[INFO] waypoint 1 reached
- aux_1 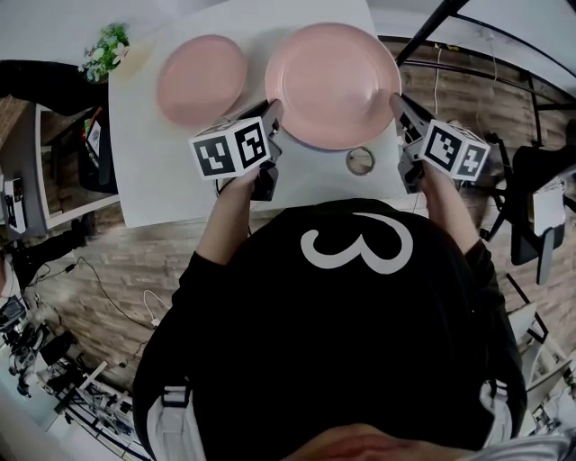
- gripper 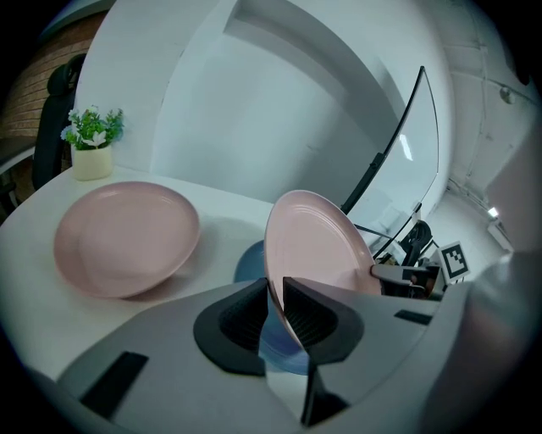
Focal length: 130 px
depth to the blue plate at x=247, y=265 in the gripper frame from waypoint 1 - 199 mm.
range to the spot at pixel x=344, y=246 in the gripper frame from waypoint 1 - 222 mm.
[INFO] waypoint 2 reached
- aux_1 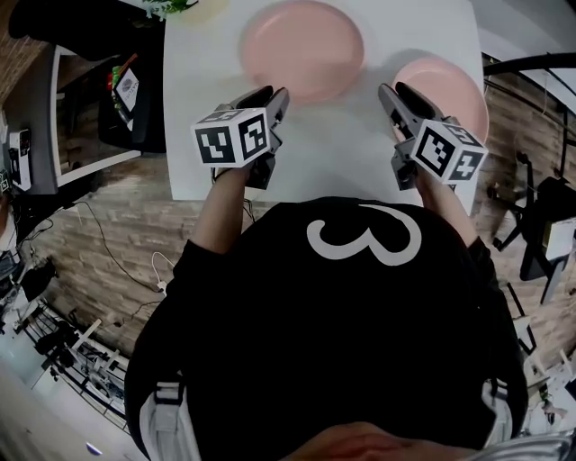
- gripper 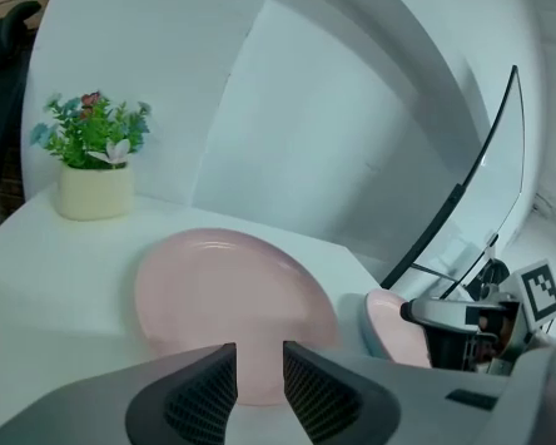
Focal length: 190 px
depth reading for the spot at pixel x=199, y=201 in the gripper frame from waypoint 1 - 310 mm.
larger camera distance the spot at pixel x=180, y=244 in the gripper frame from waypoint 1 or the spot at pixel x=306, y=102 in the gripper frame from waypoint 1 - The spot at pixel x=306, y=102 in the gripper frame from waypoint 1.
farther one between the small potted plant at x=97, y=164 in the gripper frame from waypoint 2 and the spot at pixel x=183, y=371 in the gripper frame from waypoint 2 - The small potted plant at x=97, y=164 in the gripper frame from waypoint 2.
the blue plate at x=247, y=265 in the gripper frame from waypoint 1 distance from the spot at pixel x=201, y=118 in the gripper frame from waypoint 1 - 549 mm.
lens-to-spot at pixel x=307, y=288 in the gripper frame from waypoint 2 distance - 286 mm.
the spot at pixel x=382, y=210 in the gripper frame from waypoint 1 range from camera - 606 mm.
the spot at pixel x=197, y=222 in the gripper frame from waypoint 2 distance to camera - 343 mm.
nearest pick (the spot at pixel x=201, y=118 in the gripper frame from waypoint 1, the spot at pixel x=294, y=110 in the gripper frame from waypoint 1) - The spot at pixel x=201, y=118 in the gripper frame from waypoint 1.
